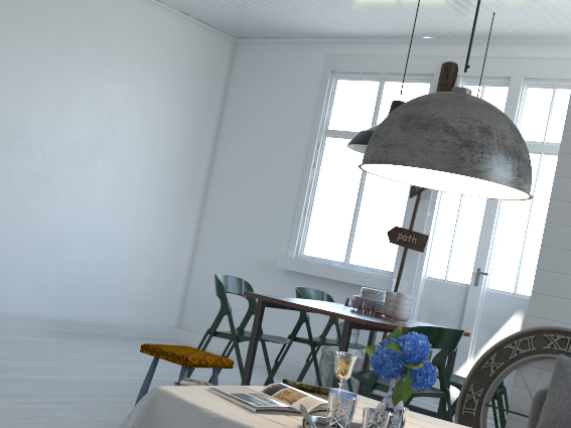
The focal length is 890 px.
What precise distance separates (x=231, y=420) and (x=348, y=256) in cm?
668

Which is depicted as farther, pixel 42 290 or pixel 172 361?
pixel 42 290

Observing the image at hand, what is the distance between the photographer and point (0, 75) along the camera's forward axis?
27.6ft

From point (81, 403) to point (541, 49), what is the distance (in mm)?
5250

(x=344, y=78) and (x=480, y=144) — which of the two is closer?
(x=480, y=144)

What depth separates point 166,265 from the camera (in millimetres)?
10360

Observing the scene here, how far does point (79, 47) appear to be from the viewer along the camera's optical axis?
906 cm

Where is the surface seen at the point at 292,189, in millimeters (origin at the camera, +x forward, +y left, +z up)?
(9887, -78, 265)

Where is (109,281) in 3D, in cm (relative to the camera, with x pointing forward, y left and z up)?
(972, 192, -74)

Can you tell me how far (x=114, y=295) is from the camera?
980cm

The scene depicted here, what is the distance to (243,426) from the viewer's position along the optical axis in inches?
106

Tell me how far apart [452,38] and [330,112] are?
1595 millimetres

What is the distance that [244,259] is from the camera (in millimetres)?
10156

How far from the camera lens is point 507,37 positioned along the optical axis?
853 cm

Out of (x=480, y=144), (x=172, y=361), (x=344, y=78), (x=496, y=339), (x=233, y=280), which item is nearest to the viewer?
(x=480, y=144)

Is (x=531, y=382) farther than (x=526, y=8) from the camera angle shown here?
No

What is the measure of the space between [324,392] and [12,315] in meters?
6.02

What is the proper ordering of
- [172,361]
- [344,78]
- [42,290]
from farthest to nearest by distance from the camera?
[344,78] > [42,290] > [172,361]

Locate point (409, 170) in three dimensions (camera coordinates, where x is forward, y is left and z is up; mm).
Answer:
(3353, -465, 162)

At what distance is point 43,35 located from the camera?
8724mm

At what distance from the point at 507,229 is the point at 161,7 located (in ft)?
14.6

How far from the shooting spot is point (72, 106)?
29.8ft

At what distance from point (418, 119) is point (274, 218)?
713cm
